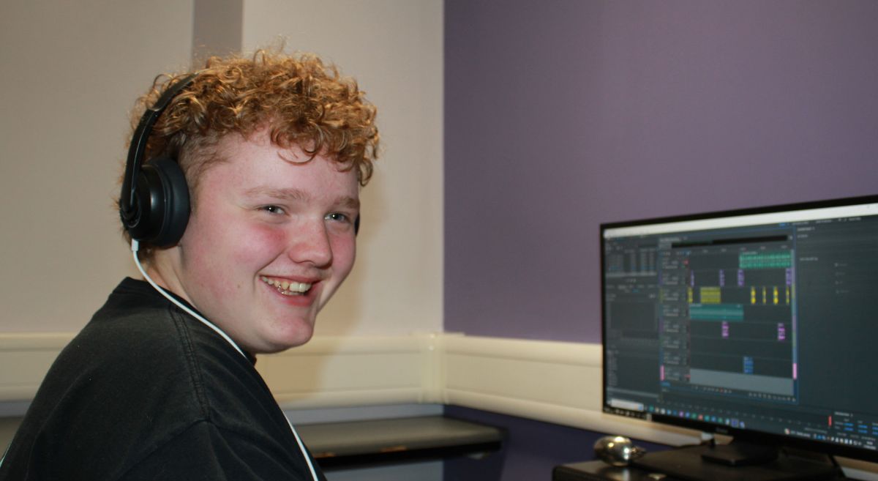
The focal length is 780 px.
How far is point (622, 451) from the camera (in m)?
1.531
